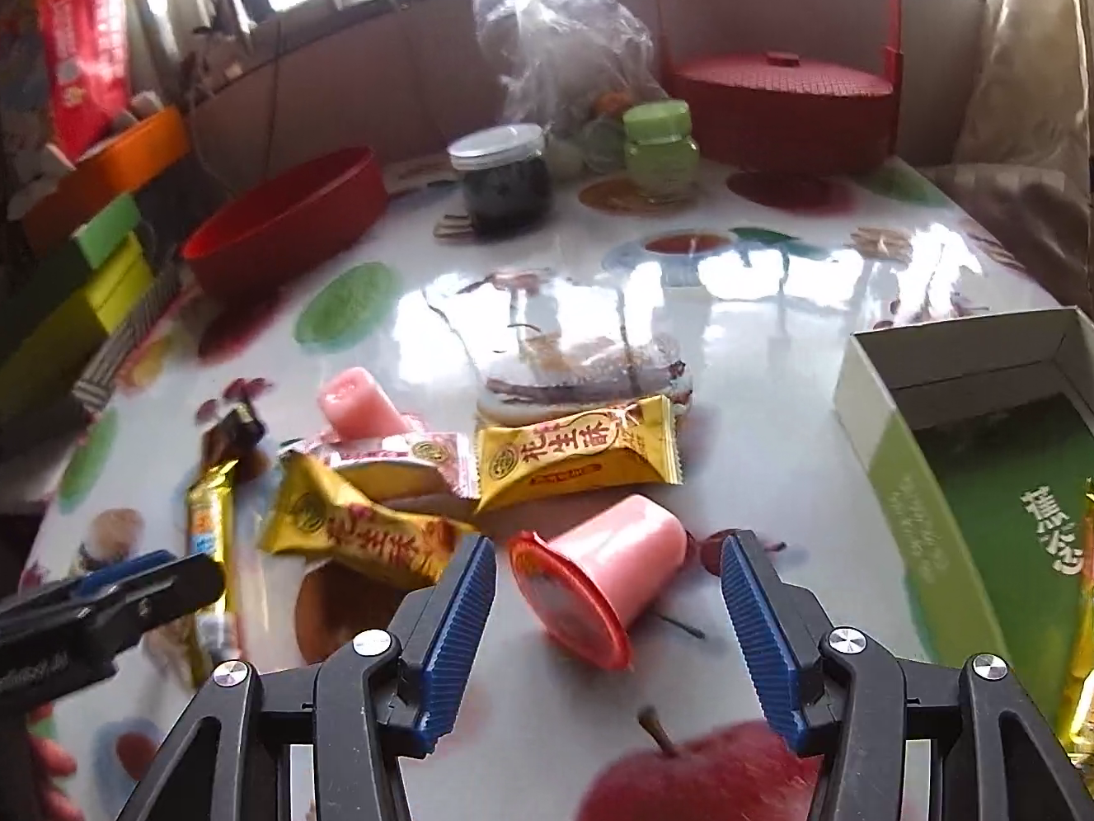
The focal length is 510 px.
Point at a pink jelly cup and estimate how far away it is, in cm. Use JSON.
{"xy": [589, 580], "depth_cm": 12.3}
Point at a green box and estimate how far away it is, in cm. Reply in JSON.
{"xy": [965, 417], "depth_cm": 17.7}
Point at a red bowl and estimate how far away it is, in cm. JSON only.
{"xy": [310, 212], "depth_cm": 33.2}
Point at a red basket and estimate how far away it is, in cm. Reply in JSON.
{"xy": [777, 111], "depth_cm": 33.0}
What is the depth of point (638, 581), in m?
0.136
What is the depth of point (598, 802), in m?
0.112
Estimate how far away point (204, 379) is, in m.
0.280
